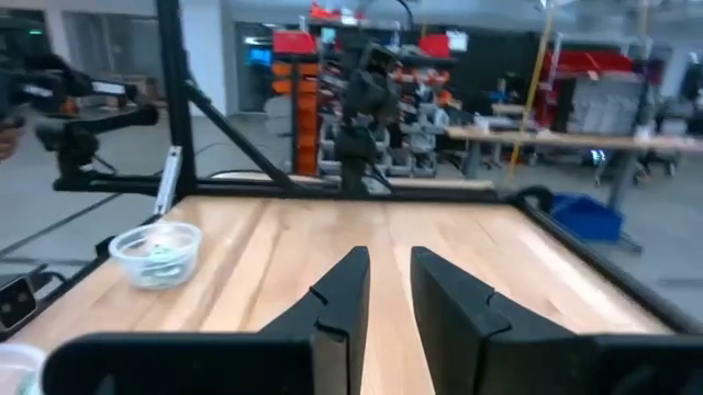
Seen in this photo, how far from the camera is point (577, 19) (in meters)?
4.032

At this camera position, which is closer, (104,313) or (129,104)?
(104,313)

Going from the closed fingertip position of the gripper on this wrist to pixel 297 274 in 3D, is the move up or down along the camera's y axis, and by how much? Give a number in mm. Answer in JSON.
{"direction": "down", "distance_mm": 82}

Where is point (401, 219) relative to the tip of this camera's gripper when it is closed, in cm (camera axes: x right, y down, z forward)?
(8.3, 1.7, 58.3)

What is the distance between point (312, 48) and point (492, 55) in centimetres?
245.2

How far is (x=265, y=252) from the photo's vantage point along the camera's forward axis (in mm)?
544

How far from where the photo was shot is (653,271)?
7.281 ft

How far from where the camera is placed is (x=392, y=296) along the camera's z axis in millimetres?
451

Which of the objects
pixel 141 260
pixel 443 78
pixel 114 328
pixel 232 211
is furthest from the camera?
pixel 443 78

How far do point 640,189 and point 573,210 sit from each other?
2019mm

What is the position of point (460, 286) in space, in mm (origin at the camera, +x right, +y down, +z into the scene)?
(23, 18, 77)

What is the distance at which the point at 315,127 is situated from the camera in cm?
277.5

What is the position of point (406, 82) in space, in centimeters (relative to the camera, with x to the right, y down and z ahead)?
(35.4, -78.7, 235.2)

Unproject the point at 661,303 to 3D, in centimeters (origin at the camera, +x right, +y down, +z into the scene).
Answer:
(38.4, 12.7, 43.9)

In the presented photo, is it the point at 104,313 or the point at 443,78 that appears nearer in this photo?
the point at 104,313

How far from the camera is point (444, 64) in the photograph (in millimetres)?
2375

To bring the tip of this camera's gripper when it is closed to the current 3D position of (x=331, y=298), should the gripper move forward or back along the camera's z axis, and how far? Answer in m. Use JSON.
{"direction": "back", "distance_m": 0.038}

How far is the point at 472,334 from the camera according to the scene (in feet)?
0.205

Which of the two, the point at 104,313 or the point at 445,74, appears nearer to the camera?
the point at 104,313

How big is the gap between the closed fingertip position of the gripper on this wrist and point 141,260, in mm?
408

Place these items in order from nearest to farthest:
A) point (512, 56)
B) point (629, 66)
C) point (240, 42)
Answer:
point (629, 66) → point (512, 56) → point (240, 42)

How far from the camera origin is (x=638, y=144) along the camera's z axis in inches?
92.26

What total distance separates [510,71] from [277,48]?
2.803 metres

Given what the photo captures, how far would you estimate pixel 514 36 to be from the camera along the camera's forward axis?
398.9 cm

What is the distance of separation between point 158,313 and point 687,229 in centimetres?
385.1

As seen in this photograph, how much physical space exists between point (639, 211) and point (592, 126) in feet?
4.713

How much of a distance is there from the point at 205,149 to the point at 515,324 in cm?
405.1
